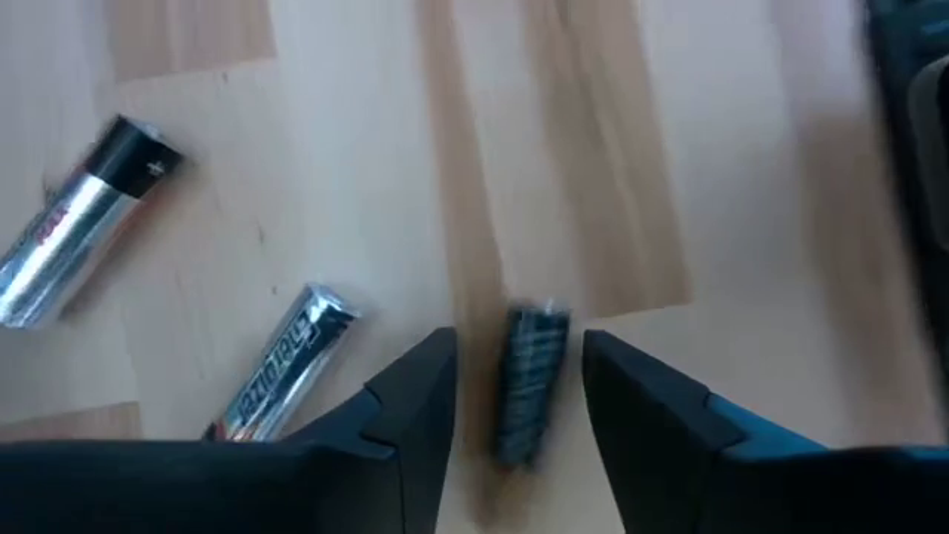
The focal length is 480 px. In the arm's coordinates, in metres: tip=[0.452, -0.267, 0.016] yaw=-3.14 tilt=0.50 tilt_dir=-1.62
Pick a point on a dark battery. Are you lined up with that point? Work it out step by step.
Dark battery: pixel (528, 389)
Spot straight below the gripper: (523, 355)
Gap right in the picture ≈ 0.001 m
Gap up in the picture ≈ -0.007 m
Picture right, in the arm's axes = (cos(yaw), sin(yaw)) = (cos(-3.14), sin(-3.14)) = (-1.000, -0.002)
Picture up, in the arm's axes = (-sin(yaw), cos(yaw)) = (0.002, -1.000)
Move = gap right * picture right + gap up * picture up = 0.001 * (-1.000, -0.002) + (-0.007) * (0.002, -1.000) = (-0.001, 0.007) m
Target = tip + move = (0.452, -0.267) + (-0.001, 0.007) = (0.451, -0.260) m
Length of the move = sqrt((-0.001)^2 + 0.007^2) = 0.007 m
Lined up (within 0.02 m)? 0.007 < 0.02, so yes
